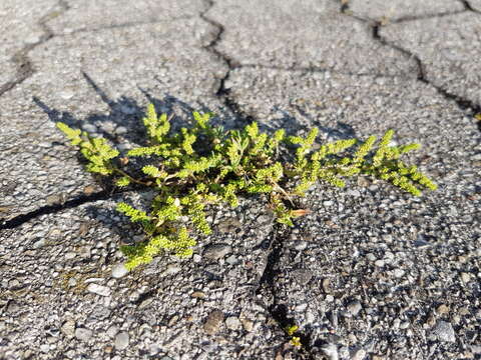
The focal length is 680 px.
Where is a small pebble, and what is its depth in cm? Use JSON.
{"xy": [216, 251], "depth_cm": 32.0}
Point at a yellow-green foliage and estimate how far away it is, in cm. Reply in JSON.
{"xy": [231, 174], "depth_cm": 35.3}
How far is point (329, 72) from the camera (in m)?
0.451
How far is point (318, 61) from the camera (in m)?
0.464
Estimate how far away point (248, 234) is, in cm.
32.8
